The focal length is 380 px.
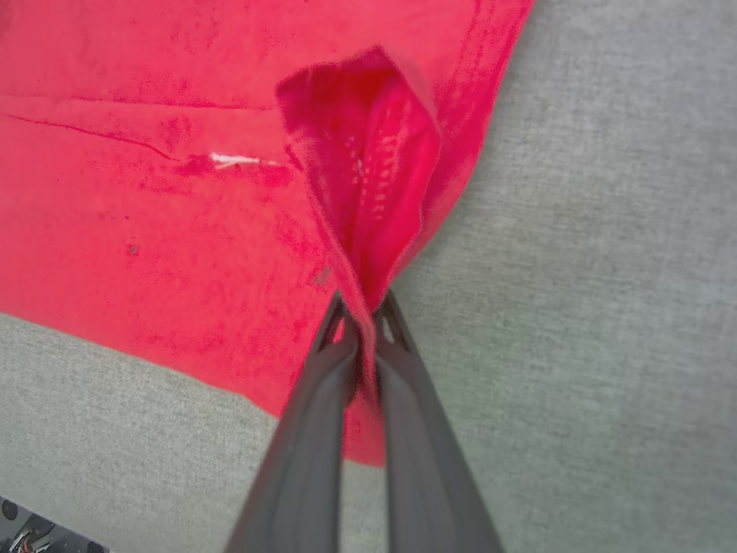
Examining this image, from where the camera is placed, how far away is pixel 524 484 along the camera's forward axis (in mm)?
122

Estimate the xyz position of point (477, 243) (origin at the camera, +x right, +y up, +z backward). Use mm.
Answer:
(35, 10, -120)

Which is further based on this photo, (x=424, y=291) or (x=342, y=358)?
(x=424, y=291)

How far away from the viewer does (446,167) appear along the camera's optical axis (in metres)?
0.117

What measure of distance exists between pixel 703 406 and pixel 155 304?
0.613 ft

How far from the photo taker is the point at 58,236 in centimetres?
14.5

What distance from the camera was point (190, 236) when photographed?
0.136 metres

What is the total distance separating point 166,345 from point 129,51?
0.115m

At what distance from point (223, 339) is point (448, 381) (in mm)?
81

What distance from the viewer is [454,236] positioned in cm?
12.1

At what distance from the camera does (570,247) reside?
11.6cm

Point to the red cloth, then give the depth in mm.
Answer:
[61,193], 141 mm

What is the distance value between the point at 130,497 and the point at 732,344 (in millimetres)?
223

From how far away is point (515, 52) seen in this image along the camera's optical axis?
118 millimetres

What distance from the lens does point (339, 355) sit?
80 millimetres

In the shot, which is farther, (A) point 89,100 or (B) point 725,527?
(A) point 89,100

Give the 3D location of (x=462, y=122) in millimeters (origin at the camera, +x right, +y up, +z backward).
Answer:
(29, 48, -117)

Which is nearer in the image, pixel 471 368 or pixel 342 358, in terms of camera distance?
pixel 342 358
